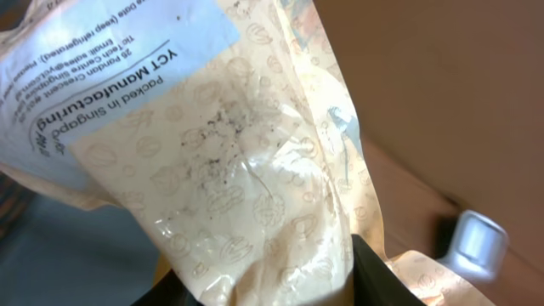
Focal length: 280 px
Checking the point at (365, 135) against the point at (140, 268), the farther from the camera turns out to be the point at (365, 135).
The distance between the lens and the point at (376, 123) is 61.2 centimetres.
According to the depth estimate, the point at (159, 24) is 7.7 centimetres from the camera.
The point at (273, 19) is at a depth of 8.3 centimetres.
